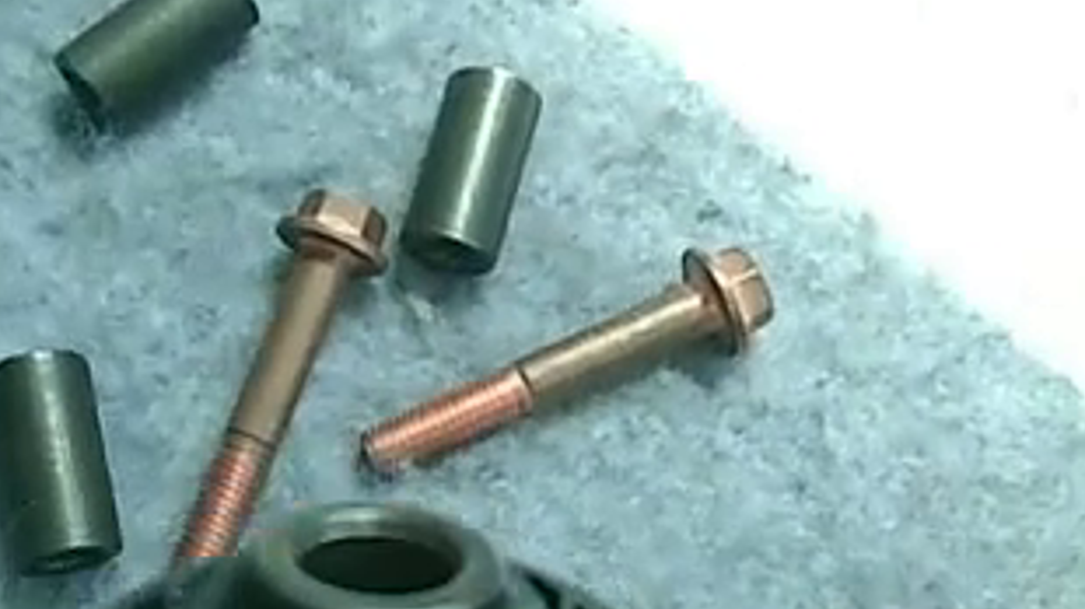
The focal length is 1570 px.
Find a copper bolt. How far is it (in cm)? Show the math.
Location: (722, 295)
Edges: (421, 402), (765, 283)
Size in pixels = √((765 - 421)² + (402 - 283)²) = 364 px
Actual size ≈ 6.3 cm
Distance from the camera = focal length · actual size / size in pixels = 1570 · 6.3 / 364 = 27.2 cm
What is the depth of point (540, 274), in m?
0.285
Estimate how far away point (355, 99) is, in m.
0.294
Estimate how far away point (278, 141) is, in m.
0.289
